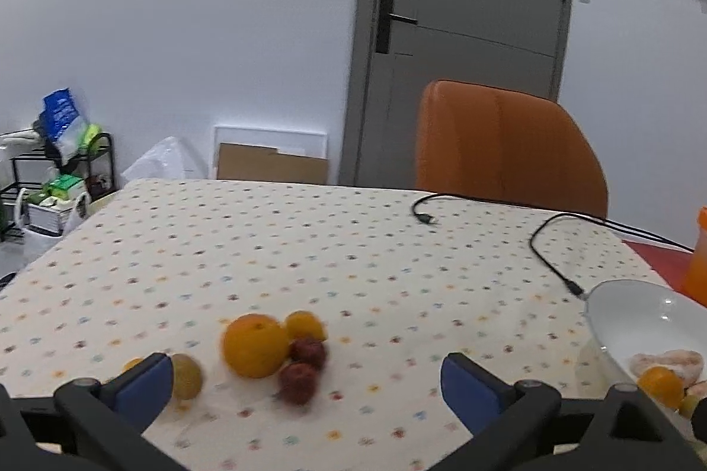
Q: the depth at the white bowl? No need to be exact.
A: 32 cm
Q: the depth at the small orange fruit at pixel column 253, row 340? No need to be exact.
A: 25 cm
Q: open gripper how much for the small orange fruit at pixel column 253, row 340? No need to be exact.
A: 4 cm
